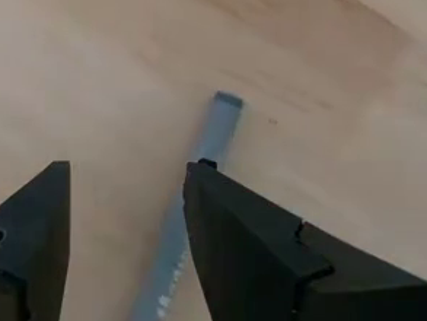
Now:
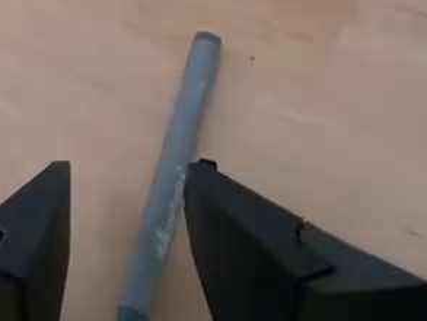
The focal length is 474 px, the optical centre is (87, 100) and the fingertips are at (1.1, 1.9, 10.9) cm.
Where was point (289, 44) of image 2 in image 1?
[311, 112]
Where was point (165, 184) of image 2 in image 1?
[170, 249]
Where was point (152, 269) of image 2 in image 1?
out of view
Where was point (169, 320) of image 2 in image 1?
out of view
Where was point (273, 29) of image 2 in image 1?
[298, 92]
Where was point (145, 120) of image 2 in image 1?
[154, 170]
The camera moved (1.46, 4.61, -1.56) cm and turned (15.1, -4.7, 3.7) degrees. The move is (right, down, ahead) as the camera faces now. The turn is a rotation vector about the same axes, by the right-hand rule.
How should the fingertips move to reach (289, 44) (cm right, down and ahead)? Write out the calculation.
Match in image 1: (311, 112)
Lens distortion: small
Corrected for the turn = (311, 112) rotated by (-15.1, 4.7, -3.7) degrees = (376, 227)
Shift in y = 227 - 44 = 183 px
Pixels from centre = 227 - 100 = 127 px
Depth = (focal length * move down - pixels from centre * move ahead) / shift = (474 * 4.61 - 127 * (-1.56)) / 183 = (2185.14 - (-198.12)) / 183 = 2383.26 / 183 = 13.0 cm
Right of the camera = (x - centre x) * depth / focal length = (289 - 87) * 13.0 / 474 = 5.5 cm
Down from the camera = (y - centre y) * depth / focal length = (44 - 100) * 13.0 / 474 = -1.5 cm
From the fingertips = (right, down, depth) - fingertips = (5.5, -1.5, 13.0) - (1.1, 1.9, 10.9) = (4.4, -3.4, 2.1) cm
Would the fingertips close on that exact spot? no
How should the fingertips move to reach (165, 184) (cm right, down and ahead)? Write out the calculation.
Match in image 1: (170, 249)
Lens distortion: small
Corrected for the turn = (170, 249) rotated by (-15.1, 4.7, -3.7) degrees = (240, 399)
Shift in y = 399 - 184 = 215 px
Pixels from centre = 399 - 100 = 299 px
Depth = (focal length * move down - pixels from centre * move ahead) / shift = (474 * 4.61 - 299 * (-1.56)) / 215 = (2185.14 - (-466.44)) / 215 = 2651.58 / 215 = 12.3 cm
Right of the camera = (x - centre x) * depth / focal length = (165 - 87) * 12.3 / 474 = 2.0 cm
Down from the camera = (y - centre y) * depth / focal length = (184 - 100) * 12.3 / 474 = 2.2 cm
From the fingertips = (right, down, depth) - fingertips = (2.0, 2.2, 12.3) - (1.1, 1.9, 10.9) = (0.9, 0.3, 1.4) cm
Would the fingertips close on that exact spot? maybe
